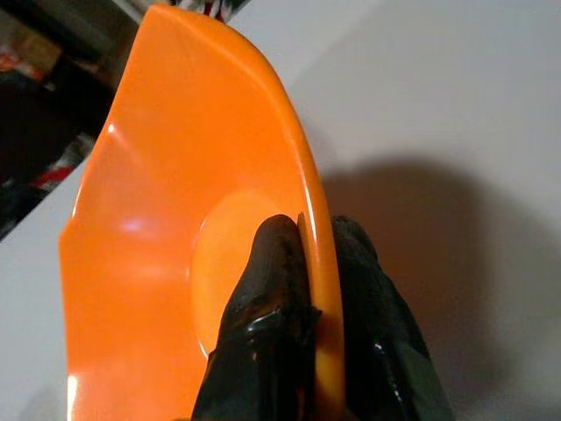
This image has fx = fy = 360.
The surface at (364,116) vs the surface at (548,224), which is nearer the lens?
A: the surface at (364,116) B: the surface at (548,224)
B: the surface at (548,224)
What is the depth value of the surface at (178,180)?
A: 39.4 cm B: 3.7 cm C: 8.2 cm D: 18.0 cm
D: 18.0 cm
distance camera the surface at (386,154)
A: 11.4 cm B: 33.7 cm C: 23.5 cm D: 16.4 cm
D: 16.4 cm
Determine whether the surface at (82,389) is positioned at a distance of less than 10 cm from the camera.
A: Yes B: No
B: No
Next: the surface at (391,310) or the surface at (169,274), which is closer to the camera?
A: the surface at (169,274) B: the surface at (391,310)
B: the surface at (391,310)
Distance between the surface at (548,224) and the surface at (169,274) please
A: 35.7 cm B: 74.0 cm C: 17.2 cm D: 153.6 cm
C: 17.2 cm
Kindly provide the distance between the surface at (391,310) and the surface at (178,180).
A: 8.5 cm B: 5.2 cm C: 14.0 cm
C: 14.0 cm
